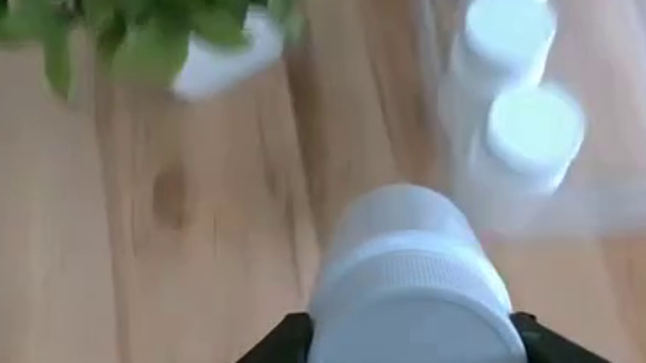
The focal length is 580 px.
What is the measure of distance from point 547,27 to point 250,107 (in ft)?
0.493

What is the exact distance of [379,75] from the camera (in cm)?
31.0

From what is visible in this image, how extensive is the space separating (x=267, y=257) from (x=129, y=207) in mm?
74

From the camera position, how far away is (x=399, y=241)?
0.104 m

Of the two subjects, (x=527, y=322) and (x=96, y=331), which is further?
(x=96, y=331)

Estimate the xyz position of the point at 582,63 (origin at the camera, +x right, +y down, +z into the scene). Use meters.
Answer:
(0.141, -0.064, 0.307)

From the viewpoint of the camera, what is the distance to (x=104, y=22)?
0.654ft

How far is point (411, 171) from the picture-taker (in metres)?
0.286

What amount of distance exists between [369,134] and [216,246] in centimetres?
9.5

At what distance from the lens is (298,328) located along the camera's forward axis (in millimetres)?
95

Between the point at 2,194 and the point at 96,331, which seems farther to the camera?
the point at 2,194

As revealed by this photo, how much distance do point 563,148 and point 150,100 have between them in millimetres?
208

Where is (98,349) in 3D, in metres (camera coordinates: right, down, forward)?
(-0.101, 0.076, 0.259)

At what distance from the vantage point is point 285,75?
31.3 centimetres

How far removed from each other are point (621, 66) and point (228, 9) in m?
0.219

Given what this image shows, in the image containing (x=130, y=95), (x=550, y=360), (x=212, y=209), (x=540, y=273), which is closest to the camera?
(x=550, y=360)

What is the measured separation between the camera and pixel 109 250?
0.278m

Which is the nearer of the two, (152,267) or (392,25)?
(152,267)

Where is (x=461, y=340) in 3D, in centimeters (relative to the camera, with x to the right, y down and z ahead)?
(2.2, 2.5, 8.6)

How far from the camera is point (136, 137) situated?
302 millimetres

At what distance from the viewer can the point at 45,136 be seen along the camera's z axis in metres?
0.305

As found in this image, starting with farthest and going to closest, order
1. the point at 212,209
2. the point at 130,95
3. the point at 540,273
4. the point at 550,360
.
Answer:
the point at 130,95 → the point at 212,209 → the point at 540,273 → the point at 550,360

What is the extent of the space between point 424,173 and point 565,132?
0.285ft
